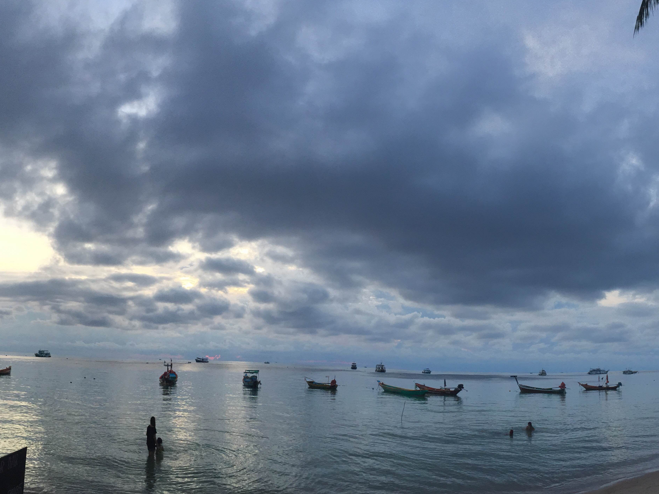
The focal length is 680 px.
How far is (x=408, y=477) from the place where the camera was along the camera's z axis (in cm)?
2428

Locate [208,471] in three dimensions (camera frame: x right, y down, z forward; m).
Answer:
(-4.19, 8.13, 25.63)

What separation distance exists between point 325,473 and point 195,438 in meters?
12.0

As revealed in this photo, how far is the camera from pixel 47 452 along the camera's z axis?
3007cm

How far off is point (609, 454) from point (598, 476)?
19.6 feet

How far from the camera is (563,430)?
38.8 m

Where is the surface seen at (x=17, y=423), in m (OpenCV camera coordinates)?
(-16.83, 9.77, 40.58)

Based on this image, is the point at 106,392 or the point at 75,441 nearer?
the point at 75,441

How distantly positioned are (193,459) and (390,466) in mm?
7962

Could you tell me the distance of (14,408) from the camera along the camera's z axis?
166 feet

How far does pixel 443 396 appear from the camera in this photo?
78206 millimetres

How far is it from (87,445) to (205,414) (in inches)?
731

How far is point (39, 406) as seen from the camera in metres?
53.3

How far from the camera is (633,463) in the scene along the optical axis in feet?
82.9

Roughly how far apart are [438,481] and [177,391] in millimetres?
62170

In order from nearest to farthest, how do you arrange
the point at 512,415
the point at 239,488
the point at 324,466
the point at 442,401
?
1. the point at 239,488
2. the point at 324,466
3. the point at 512,415
4. the point at 442,401

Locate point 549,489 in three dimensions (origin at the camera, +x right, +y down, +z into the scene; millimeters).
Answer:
(7062, 7689, 20875)

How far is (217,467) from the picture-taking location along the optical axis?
26590 millimetres

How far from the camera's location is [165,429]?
39.7 meters

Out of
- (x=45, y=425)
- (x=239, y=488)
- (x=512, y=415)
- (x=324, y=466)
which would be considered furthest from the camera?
(x=512, y=415)

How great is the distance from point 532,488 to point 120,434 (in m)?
23.2

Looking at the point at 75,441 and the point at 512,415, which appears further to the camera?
the point at 512,415
